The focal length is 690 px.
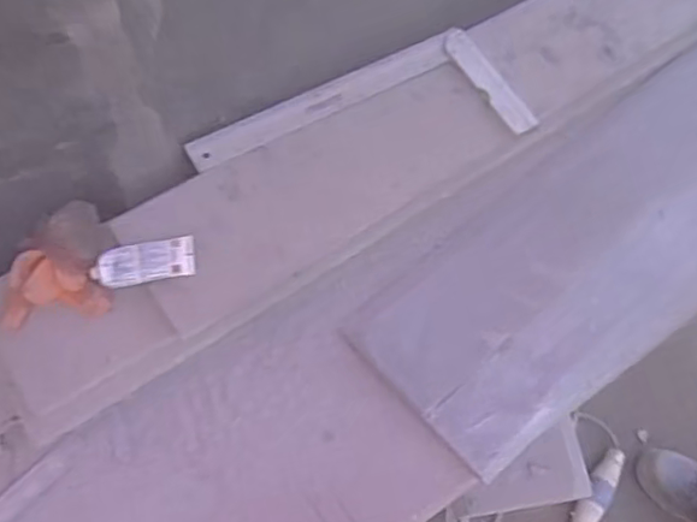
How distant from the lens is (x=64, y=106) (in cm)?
62.2

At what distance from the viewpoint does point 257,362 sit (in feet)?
2.384

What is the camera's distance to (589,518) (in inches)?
53.79

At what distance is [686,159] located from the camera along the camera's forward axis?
2.791ft

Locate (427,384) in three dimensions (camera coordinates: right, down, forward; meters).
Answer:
(0.080, 0.124, 0.697)

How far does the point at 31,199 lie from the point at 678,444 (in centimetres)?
139.6

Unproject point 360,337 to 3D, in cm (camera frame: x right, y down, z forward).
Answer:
(1.3, 8.1, 73.0)

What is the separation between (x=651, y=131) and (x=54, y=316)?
2.389 ft

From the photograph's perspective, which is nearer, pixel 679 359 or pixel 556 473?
pixel 556 473

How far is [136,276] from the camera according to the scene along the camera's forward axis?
0.674 meters

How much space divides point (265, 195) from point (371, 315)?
17.0cm

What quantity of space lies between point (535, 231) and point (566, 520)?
2.689 ft

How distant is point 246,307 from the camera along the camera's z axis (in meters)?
0.709

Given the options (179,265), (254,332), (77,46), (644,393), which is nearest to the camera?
(77,46)

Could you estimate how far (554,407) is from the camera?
704mm

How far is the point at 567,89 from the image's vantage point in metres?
0.814

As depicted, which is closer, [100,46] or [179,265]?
[100,46]

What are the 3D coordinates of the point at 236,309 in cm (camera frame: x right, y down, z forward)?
(-11.3, 4.9, 70.3)

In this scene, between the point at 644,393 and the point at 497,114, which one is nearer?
the point at 497,114

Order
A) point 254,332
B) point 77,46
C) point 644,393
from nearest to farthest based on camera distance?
1. point 77,46
2. point 254,332
3. point 644,393

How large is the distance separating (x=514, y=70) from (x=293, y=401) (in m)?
0.461

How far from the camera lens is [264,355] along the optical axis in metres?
0.730

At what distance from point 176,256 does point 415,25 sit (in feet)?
1.342
